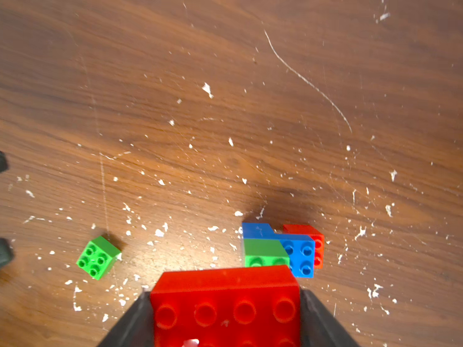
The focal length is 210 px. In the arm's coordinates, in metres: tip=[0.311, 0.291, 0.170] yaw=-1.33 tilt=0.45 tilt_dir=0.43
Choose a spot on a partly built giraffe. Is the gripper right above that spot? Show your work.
Partly built giraffe: at (279, 250)
Where the gripper would land: (221, 305)
Gap right in the image ≈ 0.038 m
Gap up in the image ≈ 0.005 m
Image right, in the arm's axes = (cos(yaw), sin(yaw)) = (cos(-1.33), sin(-1.33)) = (0.238, -0.971)
Image up, in the arm's axes = (-sin(yaw), cos(yaw)) = (0.971, 0.238)
Move = gap right × image right + gap up × image up = 0.038 × (0.238, -0.971) + 0.005 × (0.971, 0.238) = (0.014, -0.036) m
Goal = tip + move = (0.311, 0.291) + (0.014, -0.036) = (0.325, 0.255) m
Length of the move = √(0.014² + (-0.036)²) = 0.039 m
Lined up (within 0.02 m)? 0.039 ≥ 0.02, so no
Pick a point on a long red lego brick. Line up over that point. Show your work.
Long red lego brick: at (225, 308)
Where the gripper would land: (221, 305)
Gap right in the image ≈ 0.003 m
Gap up in the image ≈ 0.007 m
Image right, in the arm's axes = (cos(yaw), sin(yaw)) = (cos(-1.33), sin(-1.33)) = (0.238, -0.971)
Image up, in the arm's axes = (-sin(yaw), cos(yaw)) = (0.971, 0.238)
Move = gap right × image right + gap up × image up = 0.003 × (0.238, -0.971) + 0.007 × (0.971, 0.238) = (0.008, -0.001) m
Goal = tip + move = (0.311, 0.291) + (0.008, -0.001) = (0.319, 0.290) m
Length of the move = √(0.008² + (-0.001)²) = 0.008 m
Lined up before the move (within 0.02 m)? 0.008 < 0.02, so yes
